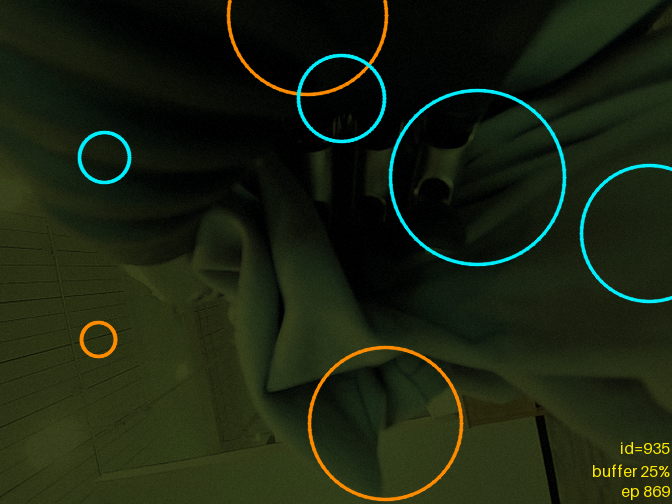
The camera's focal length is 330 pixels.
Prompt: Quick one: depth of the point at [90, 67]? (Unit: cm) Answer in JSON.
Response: {"result_cm": 9.7}

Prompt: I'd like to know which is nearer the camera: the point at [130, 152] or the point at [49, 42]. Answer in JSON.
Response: {"result": "point at [49, 42]"}

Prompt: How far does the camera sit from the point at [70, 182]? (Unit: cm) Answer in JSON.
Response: {"result_cm": 12.9}

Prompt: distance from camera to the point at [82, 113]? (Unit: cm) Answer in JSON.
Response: {"result_cm": 10.6}

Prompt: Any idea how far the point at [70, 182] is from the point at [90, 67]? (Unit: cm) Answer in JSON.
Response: {"result_cm": 5.0}

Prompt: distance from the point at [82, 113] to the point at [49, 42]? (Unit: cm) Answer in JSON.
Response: {"result_cm": 2.0}

